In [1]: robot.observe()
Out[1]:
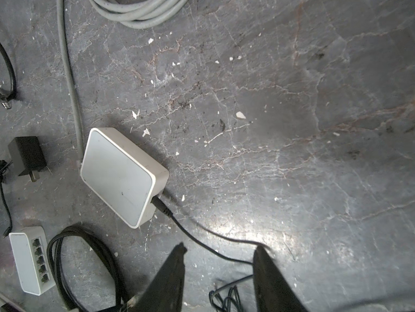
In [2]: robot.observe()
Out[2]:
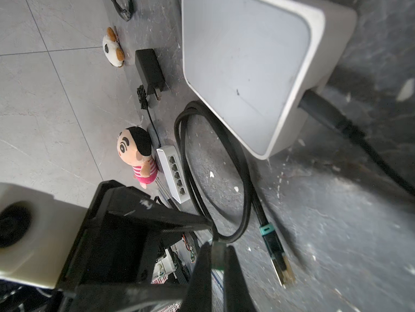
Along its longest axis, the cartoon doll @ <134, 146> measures nineteen centimetres.
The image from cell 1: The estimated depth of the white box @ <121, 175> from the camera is nineteen centimetres.
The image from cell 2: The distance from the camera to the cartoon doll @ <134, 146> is fifty centimetres.
